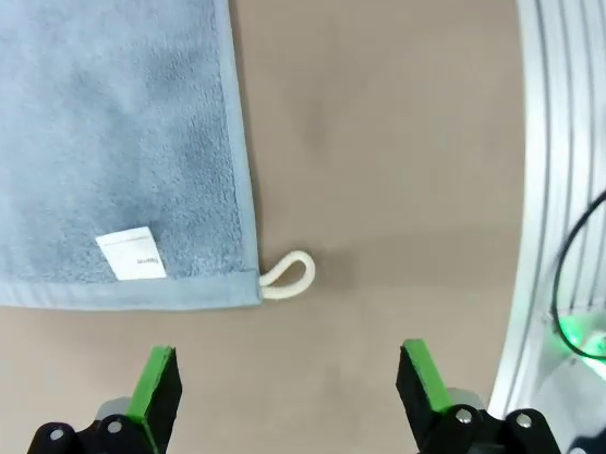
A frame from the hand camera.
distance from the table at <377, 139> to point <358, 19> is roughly 62 mm
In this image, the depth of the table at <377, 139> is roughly 191 mm.
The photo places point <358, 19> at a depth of 176 mm.
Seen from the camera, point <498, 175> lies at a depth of 195 mm.
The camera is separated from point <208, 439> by 246 mm.
